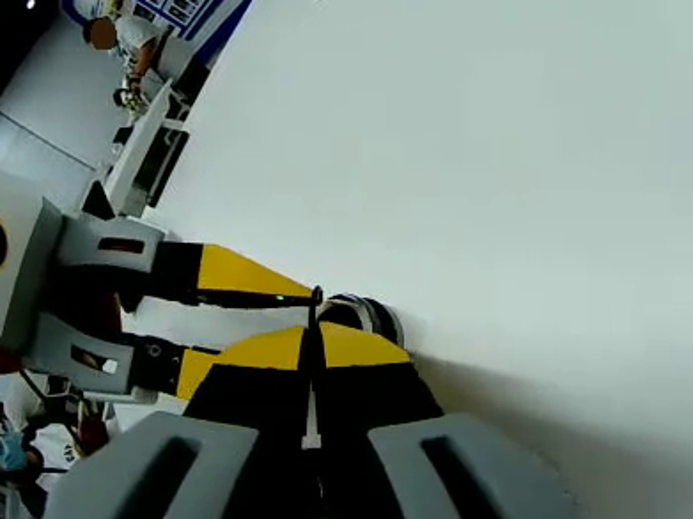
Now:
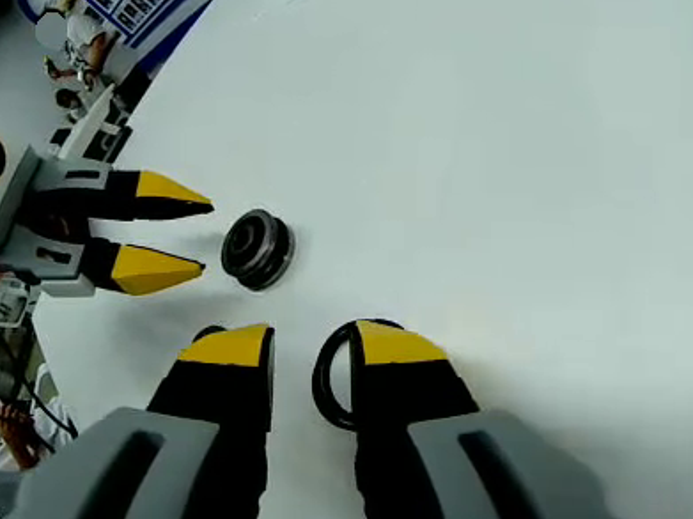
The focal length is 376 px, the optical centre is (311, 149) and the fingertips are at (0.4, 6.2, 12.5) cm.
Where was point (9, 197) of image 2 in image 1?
[22, 286]
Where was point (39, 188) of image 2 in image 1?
[67, 261]
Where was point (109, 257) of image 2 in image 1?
[170, 367]
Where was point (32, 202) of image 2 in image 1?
[60, 279]
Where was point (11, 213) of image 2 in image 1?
[30, 302]
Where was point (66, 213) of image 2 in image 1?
[111, 289]
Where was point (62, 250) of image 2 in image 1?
[106, 353]
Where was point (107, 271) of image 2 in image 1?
[169, 385]
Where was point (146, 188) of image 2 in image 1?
[211, 276]
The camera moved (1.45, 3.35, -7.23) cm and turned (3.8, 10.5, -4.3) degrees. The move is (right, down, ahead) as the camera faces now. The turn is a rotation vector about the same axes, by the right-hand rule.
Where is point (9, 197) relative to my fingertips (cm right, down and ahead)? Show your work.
Match in image 1: (22, 286)
Lens distortion: too large to triangulate
Estimated depth ≈ 16.6 cm
Right of the camera ≈ -17.7 cm
Down from the camera ≈ 2.8 cm
Offset = (right, down, depth) - fingertips = (-17.7, 2.8, 16.6) - (0.4, 6.2, 12.5) = (-18.1, -3.4, 4.1) cm
Between the fingers? no
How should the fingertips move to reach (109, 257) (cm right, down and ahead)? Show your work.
Match in image 1: (170, 367)
Lens distortion: too large to triangulate
Estimated depth ≈ 17.5 cm
Right of the camera ≈ -10.9 cm
Down from the camera ≈ 5.8 cm
Offset = (right, down, depth) - fingertips = (-10.9, 5.8, 17.5) - (0.4, 6.2, 12.5) = (-11.3, -0.4, 5.0) cm
Between the fingers? no
